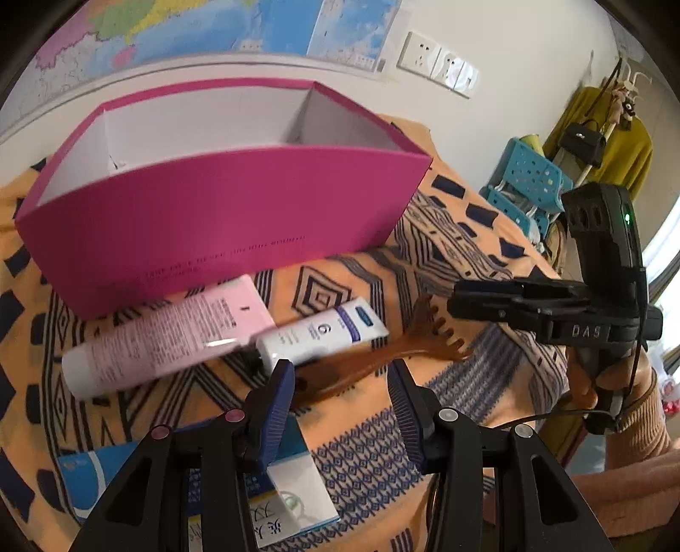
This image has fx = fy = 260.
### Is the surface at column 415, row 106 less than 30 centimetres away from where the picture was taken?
no

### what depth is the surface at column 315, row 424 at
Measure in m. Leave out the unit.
0.140

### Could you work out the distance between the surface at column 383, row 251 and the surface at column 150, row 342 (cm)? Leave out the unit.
20.7

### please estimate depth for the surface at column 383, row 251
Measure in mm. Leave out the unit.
246

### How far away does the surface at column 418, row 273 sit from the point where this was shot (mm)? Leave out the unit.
243

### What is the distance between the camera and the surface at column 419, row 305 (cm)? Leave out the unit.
21.7

